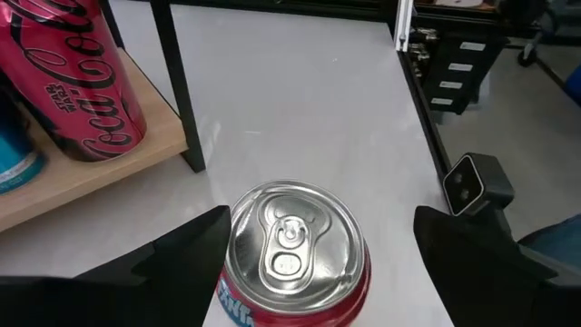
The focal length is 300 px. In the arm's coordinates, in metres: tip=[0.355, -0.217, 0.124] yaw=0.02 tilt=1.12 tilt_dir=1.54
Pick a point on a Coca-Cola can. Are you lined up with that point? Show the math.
Coca-Cola can: pixel (68, 76)
Spot straight below the gripper: (289, 323)
Gap right in the image ≈ -0.144 m
Gap up in the image ≈ 0.096 m
Image right, in the arm's axes = (cos(yaw), sin(yaw)) = (cos(0.02), sin(0.02)) = (1.000, 0.020)
Image up, in the arm's axes = (-sin(yaw), cos(yaw)) = (-0.020, 1.000)
Move = gap right × image right + gap up × image up = -0.144 × (1.000, 0.020) + 0.096 × (-0.020, 1.000) = (-0.146, 0.093) m
Target = tip + move = (0.355, -0.217) + (-0.146, 0.093) = (0.209, -0.124) m
Distance to move = √((-0.146)² + 0.093²) = 0.173 m
Lined up (within 0.02 m)? 0.173 ≥ 0.02, so no
